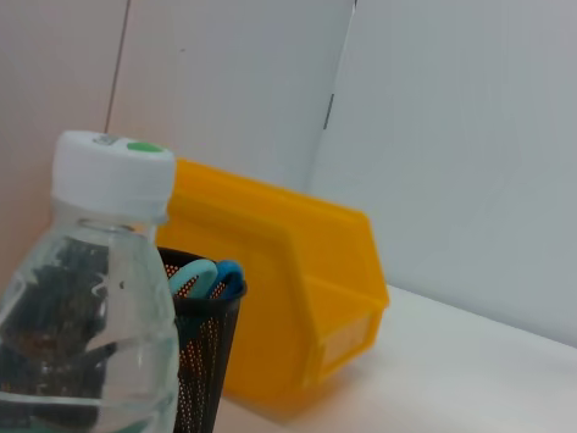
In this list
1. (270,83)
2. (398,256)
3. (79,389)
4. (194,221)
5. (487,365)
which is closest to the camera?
(79,389)

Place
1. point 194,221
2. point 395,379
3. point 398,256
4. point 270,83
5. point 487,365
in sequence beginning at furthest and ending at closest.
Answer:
point 398,256
point 270,83
point 487,365
point 395,379
point 194,221

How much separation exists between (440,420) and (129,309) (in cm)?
37.7

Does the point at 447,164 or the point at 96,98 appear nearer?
the point at 96,98

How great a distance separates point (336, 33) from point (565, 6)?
24.8 cm

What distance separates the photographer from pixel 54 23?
1.571 ft

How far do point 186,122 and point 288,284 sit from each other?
0.249 metres

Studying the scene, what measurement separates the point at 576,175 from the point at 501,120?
97mm

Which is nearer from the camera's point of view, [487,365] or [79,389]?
[79,389]

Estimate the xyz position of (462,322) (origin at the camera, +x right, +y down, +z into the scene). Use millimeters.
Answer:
(185, 113, 795)

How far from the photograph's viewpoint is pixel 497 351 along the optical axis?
2.350 ft

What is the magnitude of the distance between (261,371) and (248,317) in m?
0.035

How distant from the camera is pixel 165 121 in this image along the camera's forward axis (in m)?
0.618

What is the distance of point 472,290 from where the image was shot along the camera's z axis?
85.2cm

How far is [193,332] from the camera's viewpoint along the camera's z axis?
13.00 inches

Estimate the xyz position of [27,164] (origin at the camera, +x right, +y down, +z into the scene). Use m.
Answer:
(-0.173, -0.035, 0.492)

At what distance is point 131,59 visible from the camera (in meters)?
0.557

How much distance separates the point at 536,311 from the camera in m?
0.823

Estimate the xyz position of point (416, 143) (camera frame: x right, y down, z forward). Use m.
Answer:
(0.149, -0.085, 0.868)

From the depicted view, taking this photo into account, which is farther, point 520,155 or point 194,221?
point 520,155

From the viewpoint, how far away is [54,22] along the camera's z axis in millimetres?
479

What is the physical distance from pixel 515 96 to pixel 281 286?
475mm

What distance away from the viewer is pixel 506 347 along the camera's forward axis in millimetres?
737
